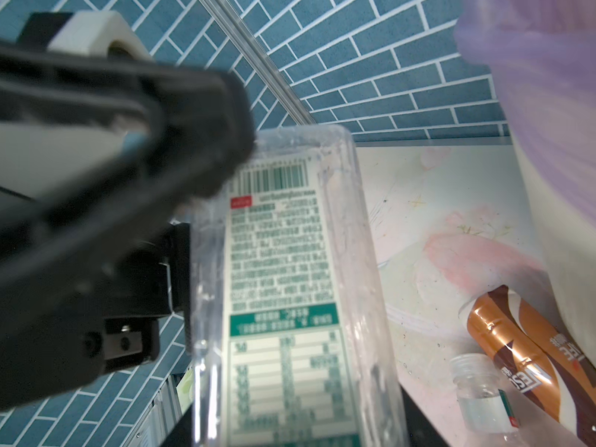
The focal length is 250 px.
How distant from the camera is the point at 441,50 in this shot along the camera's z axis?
14.58 inches

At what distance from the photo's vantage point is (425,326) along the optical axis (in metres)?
0.328

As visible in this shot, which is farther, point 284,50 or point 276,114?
point 276,114

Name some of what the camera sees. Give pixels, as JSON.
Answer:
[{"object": "clear bottle", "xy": [283, 251]}]

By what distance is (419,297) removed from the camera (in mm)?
354

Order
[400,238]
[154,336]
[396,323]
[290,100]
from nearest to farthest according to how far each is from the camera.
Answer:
[154,336]
[396,323]
[400,238]
[290,100]

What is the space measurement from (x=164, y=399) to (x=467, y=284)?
707 millimetres

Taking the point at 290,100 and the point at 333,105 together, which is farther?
the point at 290,100

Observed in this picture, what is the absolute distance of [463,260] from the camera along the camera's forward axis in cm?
34.2

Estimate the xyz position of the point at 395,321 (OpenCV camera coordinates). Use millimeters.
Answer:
(140, 132, 357)

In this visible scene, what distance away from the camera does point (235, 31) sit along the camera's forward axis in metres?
0.565

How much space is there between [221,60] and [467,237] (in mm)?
591

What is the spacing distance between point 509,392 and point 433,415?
7.9cm

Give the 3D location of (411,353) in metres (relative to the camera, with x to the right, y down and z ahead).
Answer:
(0.149, 0.159, 0.322)

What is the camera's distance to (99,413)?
1.883 ft

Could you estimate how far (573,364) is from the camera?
199mm

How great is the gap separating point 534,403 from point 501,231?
0.622ft

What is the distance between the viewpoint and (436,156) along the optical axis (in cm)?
46.0
